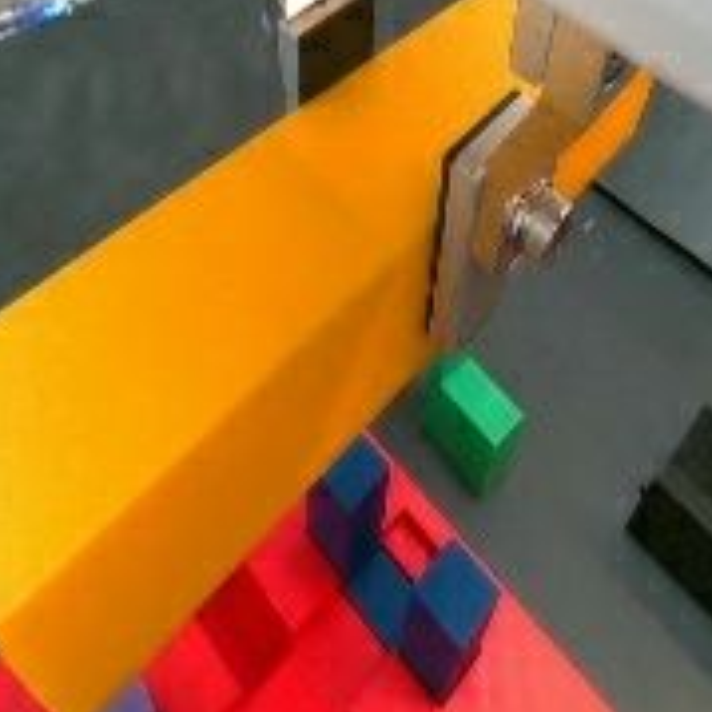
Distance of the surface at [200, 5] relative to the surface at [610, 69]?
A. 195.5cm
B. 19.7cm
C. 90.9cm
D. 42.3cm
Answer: D
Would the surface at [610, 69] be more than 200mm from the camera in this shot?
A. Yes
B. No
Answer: B
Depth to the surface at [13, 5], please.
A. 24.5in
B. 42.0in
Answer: A
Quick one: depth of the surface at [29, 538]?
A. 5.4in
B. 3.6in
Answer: B
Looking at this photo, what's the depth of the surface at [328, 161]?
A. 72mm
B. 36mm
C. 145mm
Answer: C
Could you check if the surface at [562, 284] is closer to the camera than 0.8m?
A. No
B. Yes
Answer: B
